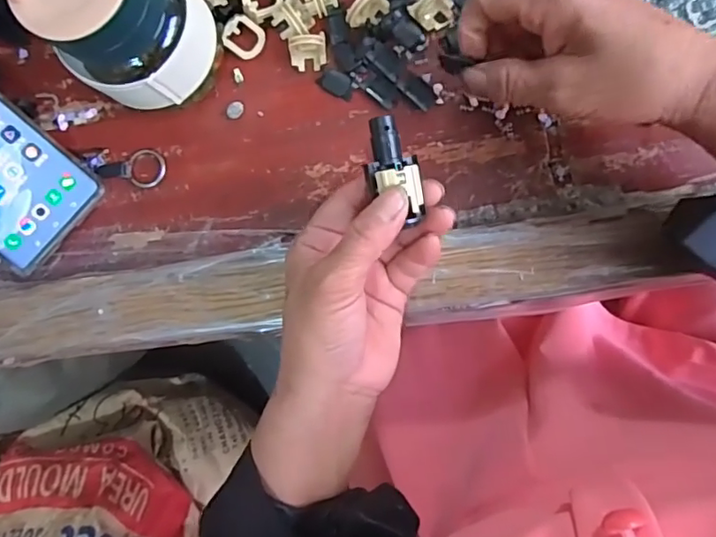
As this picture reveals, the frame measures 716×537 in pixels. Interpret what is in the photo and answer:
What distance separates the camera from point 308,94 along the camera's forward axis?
1.115 feet

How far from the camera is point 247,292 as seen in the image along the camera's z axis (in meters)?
0.333

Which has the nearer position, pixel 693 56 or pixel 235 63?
pixel 693 56

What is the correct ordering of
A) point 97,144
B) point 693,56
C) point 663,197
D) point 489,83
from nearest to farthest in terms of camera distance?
point 693,56 < point 489,83 < point 663,197 < point 97,144

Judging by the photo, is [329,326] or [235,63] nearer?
[329,326]

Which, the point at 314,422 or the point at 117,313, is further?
the point at 117,313

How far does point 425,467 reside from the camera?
367mm

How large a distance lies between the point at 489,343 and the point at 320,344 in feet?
0.620

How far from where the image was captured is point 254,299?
0.332m

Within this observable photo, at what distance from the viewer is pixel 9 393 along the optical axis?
2.161 ft

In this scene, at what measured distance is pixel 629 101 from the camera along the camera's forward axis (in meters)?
0.240

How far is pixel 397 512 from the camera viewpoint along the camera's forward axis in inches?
10.77

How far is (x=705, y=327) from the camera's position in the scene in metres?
0.414

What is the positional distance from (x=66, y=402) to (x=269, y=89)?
604 millimetres

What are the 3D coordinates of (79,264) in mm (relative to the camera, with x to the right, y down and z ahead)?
(-181, -3, 359)

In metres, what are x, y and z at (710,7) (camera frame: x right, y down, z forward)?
(0.183, -0.136, 0.294)

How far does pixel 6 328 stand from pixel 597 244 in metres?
0.350

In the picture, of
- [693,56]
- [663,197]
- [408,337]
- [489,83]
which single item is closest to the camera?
[693,56]

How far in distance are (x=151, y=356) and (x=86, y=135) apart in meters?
0.719

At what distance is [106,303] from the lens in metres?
0.337

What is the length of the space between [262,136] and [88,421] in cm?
63.3

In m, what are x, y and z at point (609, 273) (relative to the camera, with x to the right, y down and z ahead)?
(0.136, 0.002, 0.311)

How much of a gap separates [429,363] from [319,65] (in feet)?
0.721
